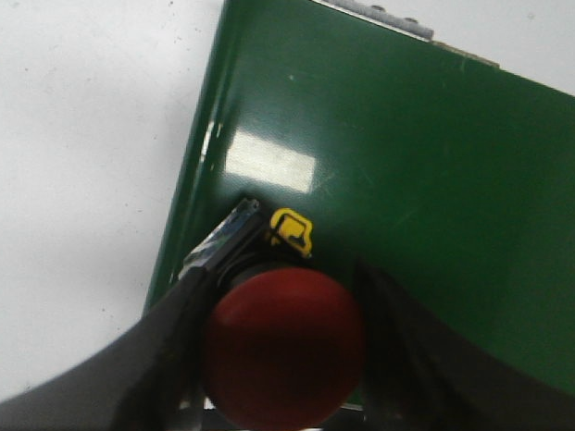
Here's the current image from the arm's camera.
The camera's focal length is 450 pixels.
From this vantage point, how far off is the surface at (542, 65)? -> About 10.4 in.
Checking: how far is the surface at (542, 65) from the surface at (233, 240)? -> Somewhere around 8.8 in.
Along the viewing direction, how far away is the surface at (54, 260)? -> Approximately 9.1 in.
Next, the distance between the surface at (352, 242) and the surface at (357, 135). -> I get 1.7 in.
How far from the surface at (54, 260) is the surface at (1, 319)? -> ~1.5 in
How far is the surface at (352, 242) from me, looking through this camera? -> The surface at (352, 242) sits about 7.3 in away.
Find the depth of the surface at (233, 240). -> I'd estimate 5.9 in.
